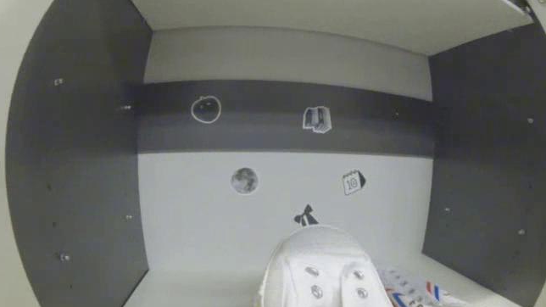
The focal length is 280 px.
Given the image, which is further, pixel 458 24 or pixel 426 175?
pixel 426 175

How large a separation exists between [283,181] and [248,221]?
0.085m

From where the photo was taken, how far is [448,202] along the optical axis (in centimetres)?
40.1

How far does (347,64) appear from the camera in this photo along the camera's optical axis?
1.366 ft

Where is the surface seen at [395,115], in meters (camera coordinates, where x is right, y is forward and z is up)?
(0.215, 0.448, 0.084)

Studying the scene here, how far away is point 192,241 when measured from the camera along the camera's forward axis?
0.368m

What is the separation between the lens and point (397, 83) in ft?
1.490

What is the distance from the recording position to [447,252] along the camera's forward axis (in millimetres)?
379

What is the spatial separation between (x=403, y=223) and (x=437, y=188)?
0.102 meters

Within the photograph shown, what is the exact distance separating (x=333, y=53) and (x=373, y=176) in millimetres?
242

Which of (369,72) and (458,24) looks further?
(369,72)

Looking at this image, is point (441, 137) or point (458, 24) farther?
point (441, 137)

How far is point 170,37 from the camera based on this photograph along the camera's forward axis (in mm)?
360

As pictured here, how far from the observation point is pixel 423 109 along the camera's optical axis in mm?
472

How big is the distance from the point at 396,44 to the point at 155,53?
0.403 metres

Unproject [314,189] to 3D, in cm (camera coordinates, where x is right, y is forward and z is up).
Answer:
(6.2, 40.4, -6.1)

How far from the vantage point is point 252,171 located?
38.2 centimetres

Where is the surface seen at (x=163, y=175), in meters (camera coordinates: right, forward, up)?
(-0.155, 0.360, -0.031)

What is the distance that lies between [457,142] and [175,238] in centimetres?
49.7

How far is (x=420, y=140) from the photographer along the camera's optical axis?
46.8 centimetres

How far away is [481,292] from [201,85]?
531 mm
